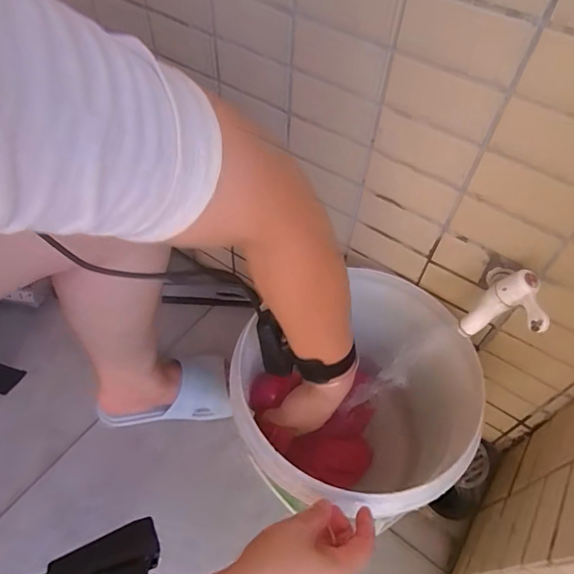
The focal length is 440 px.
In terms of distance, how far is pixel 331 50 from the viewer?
0.405 meters

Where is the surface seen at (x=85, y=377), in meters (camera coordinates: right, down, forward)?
(-0.378, 0.170, 0.835)

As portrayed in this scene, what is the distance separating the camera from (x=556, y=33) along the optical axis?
0.964 feet

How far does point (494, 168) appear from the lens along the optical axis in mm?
387

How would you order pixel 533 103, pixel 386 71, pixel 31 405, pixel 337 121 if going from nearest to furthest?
pixel 533 103
pixel 386 71
pixel 337 121
pixel 31 405

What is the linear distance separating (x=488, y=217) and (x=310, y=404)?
10.09 inches

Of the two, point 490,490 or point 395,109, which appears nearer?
point 395,109

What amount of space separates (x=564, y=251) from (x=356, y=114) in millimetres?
229

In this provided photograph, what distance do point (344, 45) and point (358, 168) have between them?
0.124 meters

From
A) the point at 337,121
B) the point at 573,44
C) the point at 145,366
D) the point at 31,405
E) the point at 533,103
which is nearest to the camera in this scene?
the point at 573,44

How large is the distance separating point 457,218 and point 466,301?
0.367ft

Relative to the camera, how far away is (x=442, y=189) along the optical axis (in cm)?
43.3

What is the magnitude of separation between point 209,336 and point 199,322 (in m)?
0.038

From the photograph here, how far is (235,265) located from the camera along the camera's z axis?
0.783 metres

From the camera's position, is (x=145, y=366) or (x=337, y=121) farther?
(x=145, y=366)

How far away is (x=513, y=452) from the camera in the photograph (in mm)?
636

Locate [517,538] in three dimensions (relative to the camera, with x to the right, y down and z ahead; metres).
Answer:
(0.236, 0.257, 0.453)

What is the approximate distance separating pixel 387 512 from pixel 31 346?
703 mm

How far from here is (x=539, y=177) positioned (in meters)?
0.369

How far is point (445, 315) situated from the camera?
513 mm

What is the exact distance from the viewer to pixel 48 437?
683mm

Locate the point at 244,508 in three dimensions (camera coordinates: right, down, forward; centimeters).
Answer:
(-6.0, 31.0, 62.2)

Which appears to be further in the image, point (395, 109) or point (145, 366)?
point (145, 366)
